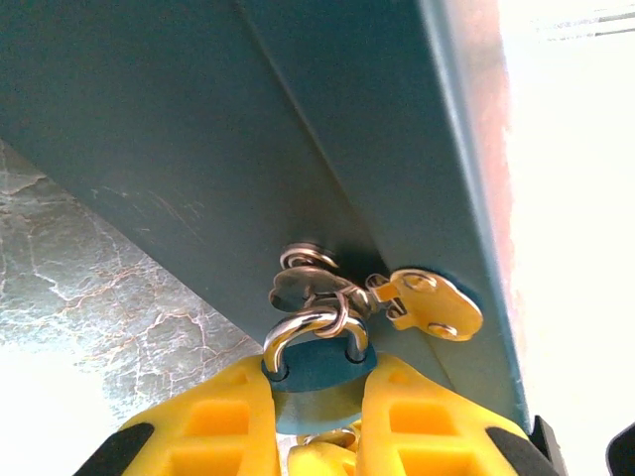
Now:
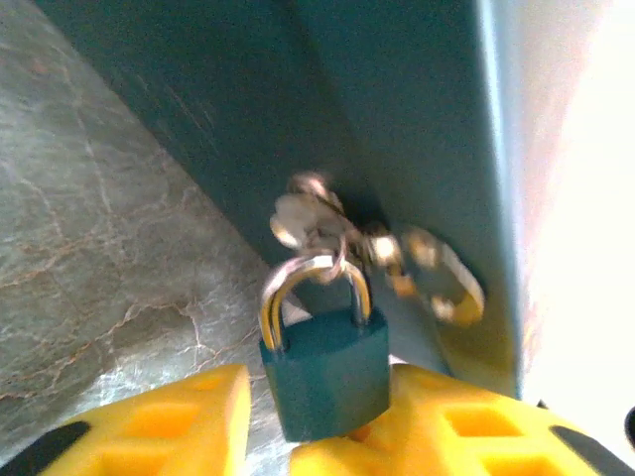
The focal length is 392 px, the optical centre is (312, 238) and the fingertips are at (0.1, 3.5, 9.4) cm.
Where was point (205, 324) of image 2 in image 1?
[209, 331]
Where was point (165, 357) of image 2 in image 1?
[180, 353]
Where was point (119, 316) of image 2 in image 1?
[152, 321]
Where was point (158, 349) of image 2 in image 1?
[176, 347]
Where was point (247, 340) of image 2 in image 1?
[240, 346]
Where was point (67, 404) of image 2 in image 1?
[116, 380]
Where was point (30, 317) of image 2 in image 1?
[99, 318]
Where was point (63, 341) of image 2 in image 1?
[116, 335]
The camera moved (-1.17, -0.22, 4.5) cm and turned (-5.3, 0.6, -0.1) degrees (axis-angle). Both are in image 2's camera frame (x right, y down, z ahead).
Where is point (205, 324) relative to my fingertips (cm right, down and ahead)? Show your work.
Same point in image 1: (209, 331)
Lens distortion: small
With the camera's turn undone = (209, 331) rotated by (5.3, -0.6, 0.1) degrees = (206, 293)
Shift in y = 293 - 324 = -31 px
Pixels from centre = 293 - 238 = 55 px
Depth = (focal length * move down - pixels from centre * move ahead) / shift = (392 * (-0.22) - 55 * 4.5) / (-31) = (-86.24 - 247.5) / (-31) = -333.74 / (-31) = 10.8 cm
Right of the camera = (x - centre x) * depth / focal length = (205 - 312) * 10.8 / 392 = -2.9 cm
Down from the camera = (y - centre y) * depth / focal length = (324 - 238) * 10.8 / 392 = 2.4 cm
Offset = (right, down, depth) - fingertips = (-2.9, 2.4, 10.8) - (0.1, 3.5, 9.4) = (-3.0, -1.1, 1.4) cm
Between the fingers? no
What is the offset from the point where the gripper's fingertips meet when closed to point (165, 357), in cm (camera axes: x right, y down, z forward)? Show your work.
Same point in image 1: (180, 353)
Lens distortion: small
With the camera's turn undone = (180, 353) rotated by (5.3, -0.6, 0.1) degrees = (178, 315)
Shift in y = 315 - 357 = -42 px
Pixels from centre = 315 - 238 = 77 px
Depth = (focal length * move down - pixels from centre * move ahead) / shift = (392 * (-0.22) - 77 * 4.5) / (-42) = (-86.24 - 346.5) / (-42) = -432.74 / (-42) = 10.3 cm
Right of the camera = (x - centre x) * depth / focal length = (165 - 312) * 10.3 / 392 = -3.9 cm
Down from the camera = (y - centre y) * depth / focal length = (357 - 238) * 10.3 / 392 = 3.1 cm
Offset = (right, down, depth) - fingertips = (-3.9, 3.1, 10.3) - (0.1, 3.5, 9.4) = (-4.0, -0.4, 0.9) cm
Between the fingers? maybe
